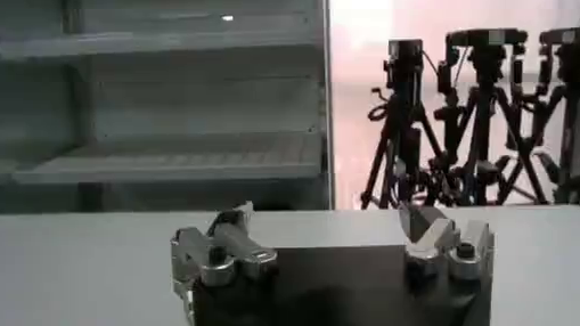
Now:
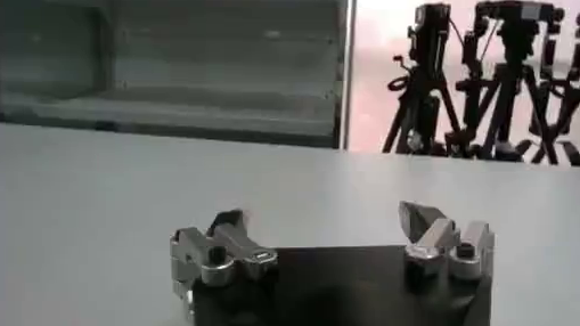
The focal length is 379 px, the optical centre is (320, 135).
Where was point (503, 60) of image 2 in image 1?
[475, 84]
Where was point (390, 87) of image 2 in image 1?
[370, 117]
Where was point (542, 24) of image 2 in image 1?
[508, 47]
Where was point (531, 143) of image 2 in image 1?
[509, 158]
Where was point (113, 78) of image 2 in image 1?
[91, 131]
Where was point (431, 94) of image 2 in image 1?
[412, 126]
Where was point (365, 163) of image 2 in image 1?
[362, 224]
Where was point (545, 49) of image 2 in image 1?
[513, 69]
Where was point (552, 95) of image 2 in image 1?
[523, 110]
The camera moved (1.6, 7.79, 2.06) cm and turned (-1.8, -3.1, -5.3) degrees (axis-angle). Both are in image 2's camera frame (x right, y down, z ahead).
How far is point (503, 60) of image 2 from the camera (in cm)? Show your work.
In image 1: (475, 84)
Lens distortion: small
Without the rotation = (475, 84) rotated by (1.8, 3.1, 5.3) degrees = (505, 86)
Disparity in y = 86 - 60 = 26 px
Pixels from centre = 86 - 135 = -49 px
Depth = (focal length * move down - pixels from centre * move ahead) / disparity = (379 * 7.79 - (-49) * 2.06) / 26 = (2952.41 - (-100.94)) / 26 = 3053.35 / 26 = 117.4 cm
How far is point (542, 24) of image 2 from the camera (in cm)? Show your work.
In image 1: (508, 47)
Lens distortion: small
Without the rotation = (508, 47) rotated by (1.8, 3.1, 5.3) degrees = (544, 51)
Disparity in y = 51 - 24 = 27 px
Pixels from centre = 51 - 135 = -84 px
Depth = (focal length * move down - pixels from centre * move ahead) / disparity = (379 * 7.79 - (-84) * 2.06) / 27 = (2952.41 - (-173.04)) / 27 = 3125.45 / 27 = 115.8 cm
